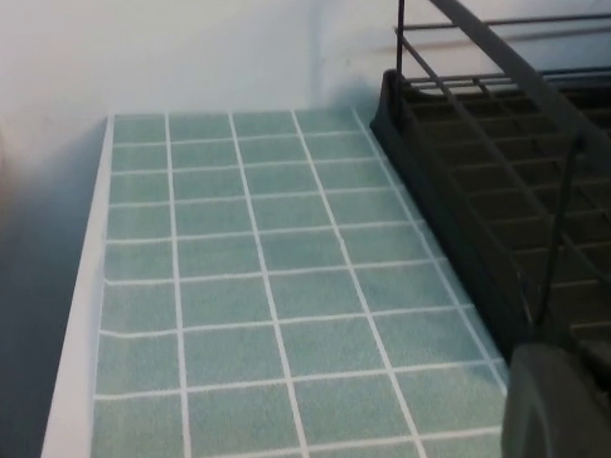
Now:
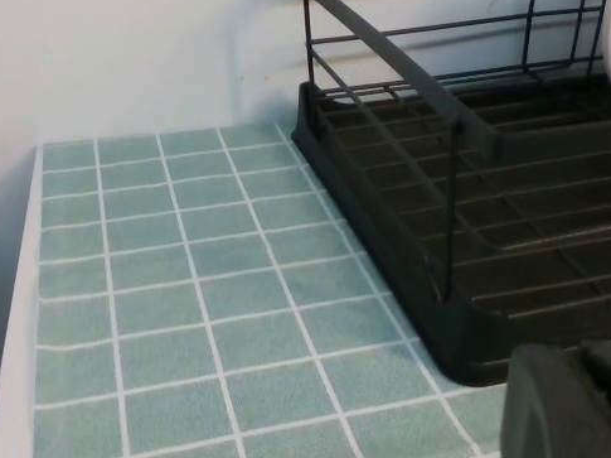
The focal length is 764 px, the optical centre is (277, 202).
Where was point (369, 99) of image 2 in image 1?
[457, 91]
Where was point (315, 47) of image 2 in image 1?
[406, 33]
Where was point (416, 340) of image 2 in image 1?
[500, 361]
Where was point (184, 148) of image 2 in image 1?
[258, 130]
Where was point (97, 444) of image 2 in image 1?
[157, 444]
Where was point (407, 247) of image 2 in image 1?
[496, 260]
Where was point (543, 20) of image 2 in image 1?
out of view
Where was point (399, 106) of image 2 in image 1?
[490, 102]
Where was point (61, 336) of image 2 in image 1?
[124, 321]
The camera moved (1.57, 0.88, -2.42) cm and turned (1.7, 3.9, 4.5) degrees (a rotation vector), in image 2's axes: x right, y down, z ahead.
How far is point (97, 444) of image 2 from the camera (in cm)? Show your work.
Match in image 1: (157, 444)
Lens distortion: small
Without the rotation = (157, 444) rotated by (-1.7, -3.9, -4.5) degrees = (122, 483)
Shift in y = 483 - 444 = 39 px
Pixels from centre = 483 - 202 = 281 px
Depth = (focal length * move down - pixels from centre * move ahead) / shift = (764 * 0.88 - 281 * (-2.42)) / 39 = (672.32 - (-680.02)) / 39 = 1352.34 / 39 = 34.7 cm
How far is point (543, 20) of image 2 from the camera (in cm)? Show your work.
Match in image 1: out of view, so can't triangulate
Estimated depth: about 66.8 cm
